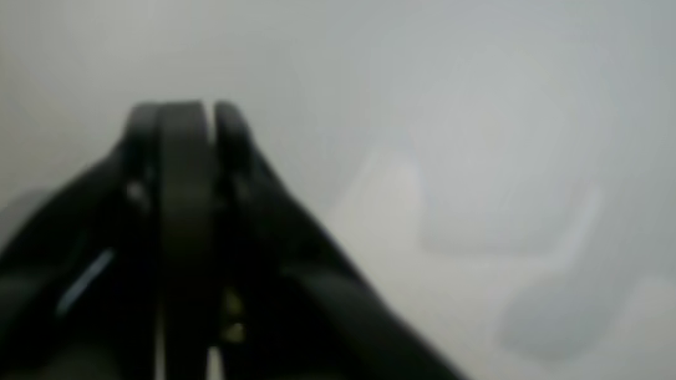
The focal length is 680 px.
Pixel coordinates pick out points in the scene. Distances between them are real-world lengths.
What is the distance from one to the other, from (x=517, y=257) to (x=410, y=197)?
2.9 centimetres

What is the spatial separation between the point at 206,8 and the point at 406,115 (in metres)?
0.057

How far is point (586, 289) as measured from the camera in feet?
0.584

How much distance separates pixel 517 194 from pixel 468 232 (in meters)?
0.015

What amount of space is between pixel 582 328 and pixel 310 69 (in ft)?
0.292

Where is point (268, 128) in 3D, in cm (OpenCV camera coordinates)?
(-1.8, -1.5, 17.0)

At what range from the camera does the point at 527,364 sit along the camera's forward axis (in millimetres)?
173

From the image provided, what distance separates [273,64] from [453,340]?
3.14 inches

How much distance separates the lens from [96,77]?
0.164m

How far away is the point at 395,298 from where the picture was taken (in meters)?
0.170

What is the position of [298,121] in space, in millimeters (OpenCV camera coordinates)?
(-11, -17, 171)

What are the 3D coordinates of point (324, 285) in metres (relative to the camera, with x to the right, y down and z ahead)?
(-0.002, 0.010, 0.076)

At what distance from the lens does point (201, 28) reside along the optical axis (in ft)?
0.558

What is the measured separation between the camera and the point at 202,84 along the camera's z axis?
16.8 cm

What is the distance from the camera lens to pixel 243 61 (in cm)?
17.1

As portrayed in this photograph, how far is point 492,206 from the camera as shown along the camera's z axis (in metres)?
0.177

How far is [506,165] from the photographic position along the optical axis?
0.179m
